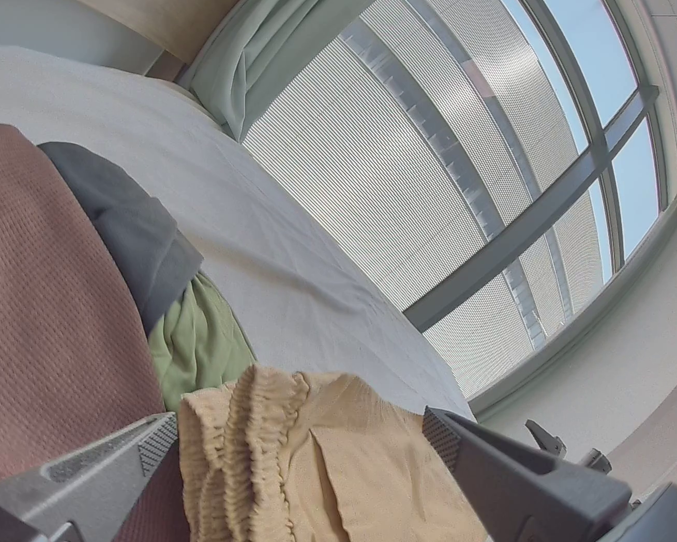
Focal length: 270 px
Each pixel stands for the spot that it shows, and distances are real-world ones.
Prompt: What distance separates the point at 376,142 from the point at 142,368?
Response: 118.4 cm

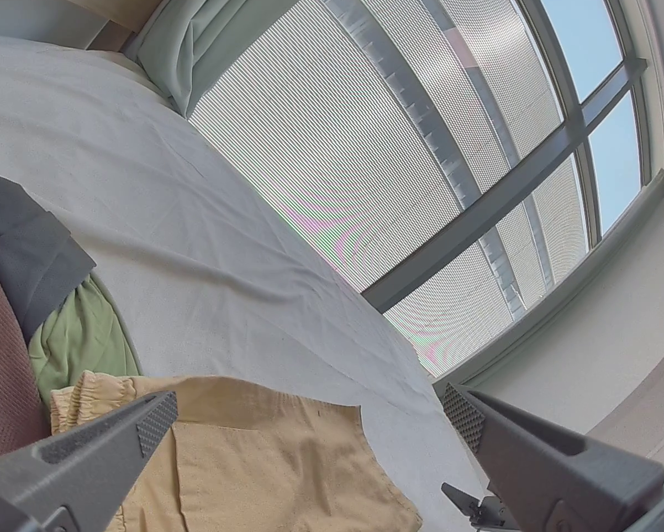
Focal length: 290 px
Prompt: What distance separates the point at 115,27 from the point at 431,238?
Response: 166.0 cm

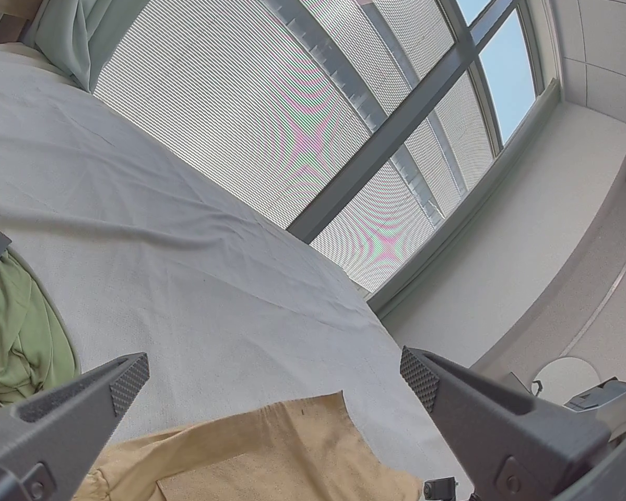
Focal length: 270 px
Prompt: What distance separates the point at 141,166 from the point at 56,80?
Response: 42.9 cm

